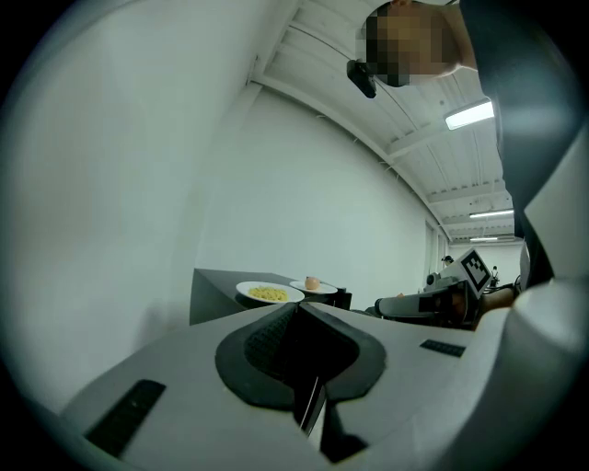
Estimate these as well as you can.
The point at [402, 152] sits 138 centimeters from the camera.
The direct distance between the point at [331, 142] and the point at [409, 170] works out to 153 centimeters.
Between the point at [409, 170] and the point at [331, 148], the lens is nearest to the point at [331, 148].
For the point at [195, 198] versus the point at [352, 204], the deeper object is the point at [352, 204].
